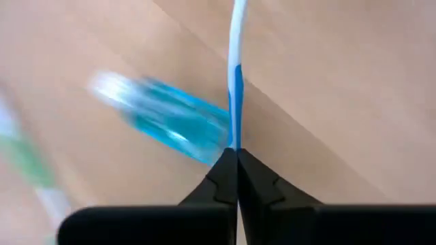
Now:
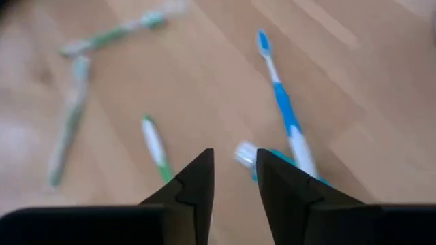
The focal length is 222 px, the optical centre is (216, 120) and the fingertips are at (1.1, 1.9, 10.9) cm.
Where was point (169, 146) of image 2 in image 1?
[25, 112]
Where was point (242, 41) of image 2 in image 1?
out of view
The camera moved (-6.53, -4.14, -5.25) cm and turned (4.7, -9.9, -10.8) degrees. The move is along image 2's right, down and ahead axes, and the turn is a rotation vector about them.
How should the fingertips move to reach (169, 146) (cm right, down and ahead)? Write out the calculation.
In image 1: (25, 112)
Lens distortion: small
With the camera's turn undone = (25, 112) rotated by (-4.7, 9.9, 10.8) degrees = (87, 102)
Disparity in x = 87 - 169 = -82 px
Pixels from centre = 87 - 216 = -129 px
Depth = (focal length * move right - pixels from centre * move ahead) / disparity = (222 * (-6.53) - (-129) * (-5.25)) / (-82) = (-1449.66 - 677.25) / (-82) = -2126.91 / (-82) = 25.9 cm
Right of the camera = (x - centre x) * depth / focal length = (169 - 216) * 25.9 / 222 = -5.5 cm
Down from the camera = (y - centre y) * depth / focal length = (146 - 120) * 25.9 / 222 = 3.0 cm
From the fingertips = (right, down, depth) - fingertips = (-5.5, 3.0, 25.9) - (1.1, 1.9, 10.9) = (-6.6, 1.1, 15.0) cm
Between the fingers? no
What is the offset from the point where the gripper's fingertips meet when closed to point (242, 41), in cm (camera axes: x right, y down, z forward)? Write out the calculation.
In image 1: out of view, so can't triangulate
Depth by eye ~ 25.9 cm
Right of the camera = (x - centre x) * depth / focal length = (242 - 216) * 25.9 / 222 = 3.0 cm
Down from the camera = (y - centre y) * depth / focal length = (41 - 120) * 25.9 / 222 = -9.2 cm
From the fingertips = (right, down, depth) - fingertips = (3.0, -9.2, 25.9) - (1.1, 1.9, 10.9) = (1.9, -11.1, 15.0) cm
Between the fingers? no
